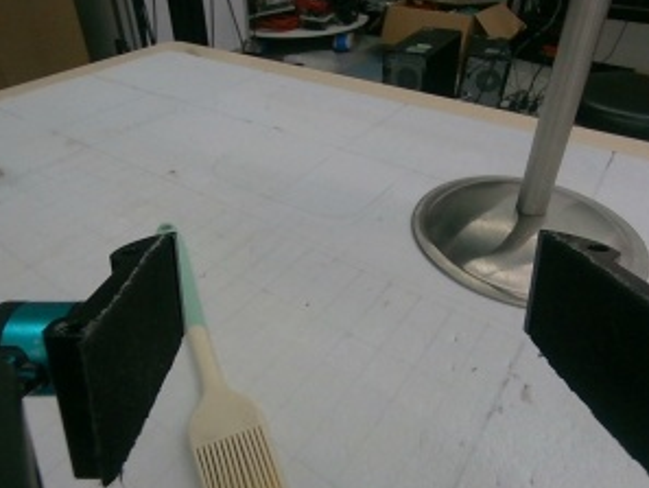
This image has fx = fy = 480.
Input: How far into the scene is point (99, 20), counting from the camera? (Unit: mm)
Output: 2124 millimeters
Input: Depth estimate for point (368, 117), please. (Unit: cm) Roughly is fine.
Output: 48 centimeters
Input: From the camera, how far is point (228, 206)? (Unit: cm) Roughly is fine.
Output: 35 centimeters
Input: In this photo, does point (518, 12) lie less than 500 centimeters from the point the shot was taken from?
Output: Yes
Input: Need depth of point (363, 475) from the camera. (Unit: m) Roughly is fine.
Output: 0.19 meters
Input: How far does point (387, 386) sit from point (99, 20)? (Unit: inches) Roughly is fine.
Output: 96 inches
